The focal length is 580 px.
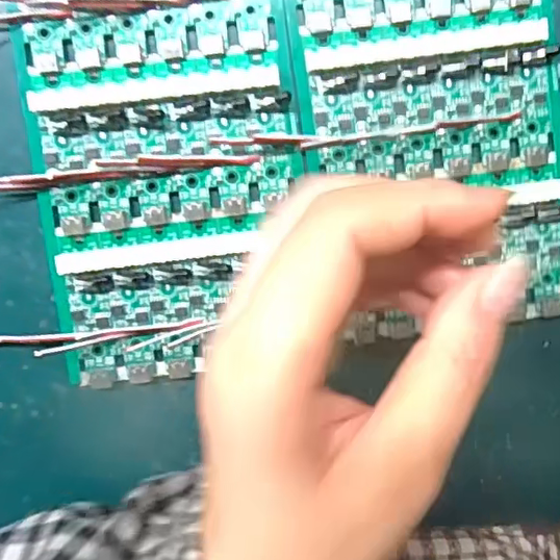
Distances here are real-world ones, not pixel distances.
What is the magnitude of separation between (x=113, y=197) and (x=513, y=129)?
0.165 m

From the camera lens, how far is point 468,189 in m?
0.136

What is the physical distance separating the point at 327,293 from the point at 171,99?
13.4 centimetres

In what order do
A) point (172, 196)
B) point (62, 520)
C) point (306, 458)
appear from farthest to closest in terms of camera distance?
point (172, 196)
point (62, 520)
point (306, 458)

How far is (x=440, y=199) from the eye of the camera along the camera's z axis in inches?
5.34

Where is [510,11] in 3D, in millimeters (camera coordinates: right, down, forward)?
(92, -107, 222)

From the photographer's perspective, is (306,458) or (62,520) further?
(62,520)

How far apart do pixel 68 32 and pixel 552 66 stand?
0.192 metres

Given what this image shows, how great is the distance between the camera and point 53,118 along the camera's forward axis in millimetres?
236

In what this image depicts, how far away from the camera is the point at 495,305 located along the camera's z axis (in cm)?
14.1

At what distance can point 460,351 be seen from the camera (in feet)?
0.447

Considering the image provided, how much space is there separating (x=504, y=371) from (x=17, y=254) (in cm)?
21.0

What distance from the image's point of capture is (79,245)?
0.243 meters

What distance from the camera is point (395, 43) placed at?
22.4cm

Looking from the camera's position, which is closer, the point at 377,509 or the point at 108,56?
the point at 377,509

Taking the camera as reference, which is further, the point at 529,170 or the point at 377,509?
the point at 529,170

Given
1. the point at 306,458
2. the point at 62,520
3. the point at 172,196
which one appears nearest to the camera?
the point at 306,458

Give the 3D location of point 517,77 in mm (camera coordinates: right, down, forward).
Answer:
(97, -82, 225)

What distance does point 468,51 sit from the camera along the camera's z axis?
0.726 feet

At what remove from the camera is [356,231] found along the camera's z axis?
5.20 inches

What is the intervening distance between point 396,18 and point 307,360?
15.8 cm

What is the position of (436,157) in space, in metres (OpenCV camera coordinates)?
(0.065, -0.050, 0.232)

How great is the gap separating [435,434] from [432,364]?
1.6 cm
